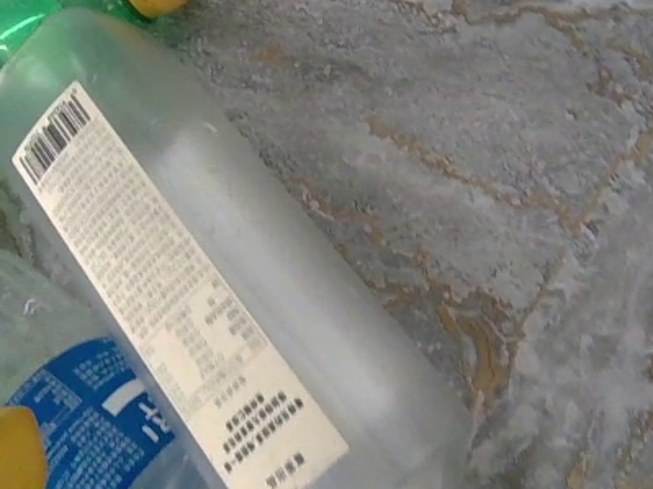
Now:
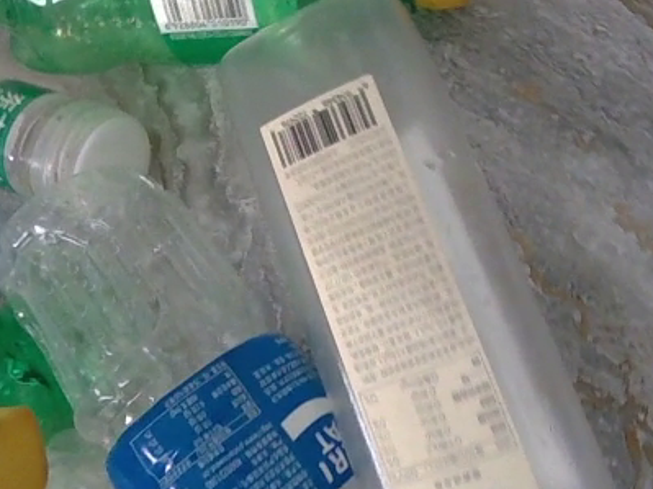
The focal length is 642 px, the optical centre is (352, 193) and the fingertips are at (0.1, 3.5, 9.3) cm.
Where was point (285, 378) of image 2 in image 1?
[109, 368]
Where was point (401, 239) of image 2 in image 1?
[133, 205]
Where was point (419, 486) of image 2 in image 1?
[205, 410]
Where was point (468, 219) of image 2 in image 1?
[191, 169]
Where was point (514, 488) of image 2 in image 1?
[274, 379]
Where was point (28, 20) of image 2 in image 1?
out of view
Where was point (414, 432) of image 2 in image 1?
[187, 364]
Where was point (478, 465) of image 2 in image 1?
[241, 371]
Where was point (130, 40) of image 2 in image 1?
out of view
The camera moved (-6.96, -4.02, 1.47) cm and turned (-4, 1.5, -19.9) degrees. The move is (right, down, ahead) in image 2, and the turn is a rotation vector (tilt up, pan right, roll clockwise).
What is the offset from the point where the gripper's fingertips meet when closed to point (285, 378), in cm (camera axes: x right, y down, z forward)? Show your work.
Match in image 1: (109, 368)
Lens distortion: small
Corrected for the turn = (109, 368) rotated by (4, -1.5, 19.9) degrees = (55, 228)
Disparity in x = 55 - 285 = -230 px
Pixels from centre = 55 - 352 = -297 px
Depth = (focal length * move right - pixels from centre * move ahead) / disparity = (642 * (-6.96) - (-297) * 1.47) / (-230) = (-4468.32 - (-436.59)) / (-230) = -4031.73 / (-230) = 17.5 cm
Right of the camera = (x - centre x) * depth / focal length = (285 - 352) * 17.5 / 642 = -1.8 cm
Down from the camera = (y - centre y) * depth / focal length = (378 - 193) * 17.5 / 642 = 5.0 cm
Offset = (right, down, depth) - fingertips = (-1.8, 5.0, 17.5) - (0.1, 3.5, 9.3) = (-1.9, 1.5, 8.2) cm
Would closing now pinch that exact spot? no
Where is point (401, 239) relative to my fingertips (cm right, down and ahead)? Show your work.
Match in image 1: (133, 205)
Lens distortion: small
Corrected for the turn = (133, 205) rotated by (4, -1.5, 19.9) degrees = (130, 82)
Disparity in x = 130 - 401 = -271 px
Pixels from centre = 130 - 352 = -222 px
Depth = (focal length * move right - pixels from centre * move ahead) / disparity = (642 * (-6.96) - (-222) * 1.47) / (-271) = (-4468.32 - (-326.34)) / (-271) = -4141.98 / (-271) = 15.3 cm
Right of the camera = (x - centre x) * depth / focal length = (401 - 352) * 15.3 / 642 = 1.2 cm
Down from the camera = (y - centre y) * depth / focal length = (239 - 193) * 15.3 / 642 = 1.1 cm
Offset = (right, down, depth) - fingertips = (1.2, 1.1, 15.3) - (0.1, 3.5, 9.3) = (1.1, -2.4, 6.0) cm
Would closing now pinch that exact spot? no
